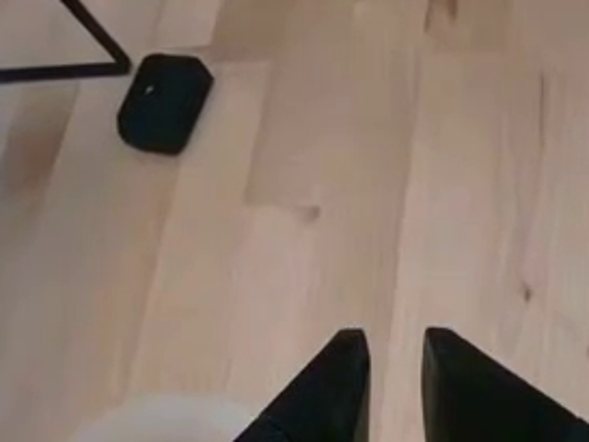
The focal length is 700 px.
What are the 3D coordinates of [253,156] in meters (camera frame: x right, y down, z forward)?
(-0.024, -0.038, 0.418)

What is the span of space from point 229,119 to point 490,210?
0.562ft

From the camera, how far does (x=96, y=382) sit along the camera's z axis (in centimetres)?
38.9

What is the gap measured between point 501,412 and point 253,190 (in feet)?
1.108

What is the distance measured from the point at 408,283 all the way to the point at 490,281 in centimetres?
4.1

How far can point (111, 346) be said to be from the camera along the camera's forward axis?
1.297 feet

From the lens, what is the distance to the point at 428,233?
0.362m

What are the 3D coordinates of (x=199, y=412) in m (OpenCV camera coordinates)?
(-0.042, 0.085, 0.310)

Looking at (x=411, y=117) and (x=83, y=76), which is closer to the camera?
(x=411, y=117)

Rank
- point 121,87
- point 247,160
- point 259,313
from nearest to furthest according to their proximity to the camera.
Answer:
point 259,313 < point 247,160 < point 121,87

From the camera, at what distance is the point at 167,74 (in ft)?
1.424

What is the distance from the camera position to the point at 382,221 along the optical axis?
1.223ft

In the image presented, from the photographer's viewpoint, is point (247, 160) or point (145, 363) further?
point (247, 160)

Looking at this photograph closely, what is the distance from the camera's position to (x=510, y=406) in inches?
3.00

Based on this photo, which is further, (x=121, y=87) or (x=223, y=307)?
(x=121, y=87)

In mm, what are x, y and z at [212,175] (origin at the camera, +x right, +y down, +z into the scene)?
(-48, -27, 421)

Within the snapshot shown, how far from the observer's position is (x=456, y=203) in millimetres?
363

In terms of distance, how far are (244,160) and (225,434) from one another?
17.0 cm

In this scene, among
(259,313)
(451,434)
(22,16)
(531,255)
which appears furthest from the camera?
(22,16)

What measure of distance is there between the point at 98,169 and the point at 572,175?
0.941ft

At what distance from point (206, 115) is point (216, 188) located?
54 mm

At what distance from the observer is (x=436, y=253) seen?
1.166 ft

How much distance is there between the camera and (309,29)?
0.444 meters
